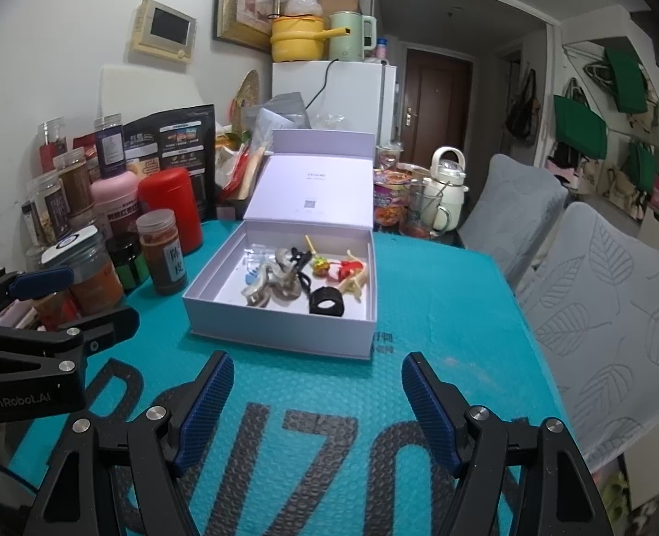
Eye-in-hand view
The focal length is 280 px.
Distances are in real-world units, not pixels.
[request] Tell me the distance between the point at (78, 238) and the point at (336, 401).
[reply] 0.383 m
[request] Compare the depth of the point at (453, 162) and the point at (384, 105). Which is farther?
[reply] the point at (384, 105)
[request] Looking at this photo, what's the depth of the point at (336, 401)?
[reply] 0.260 m
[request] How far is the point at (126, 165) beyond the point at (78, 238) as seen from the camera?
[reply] 0.153 m
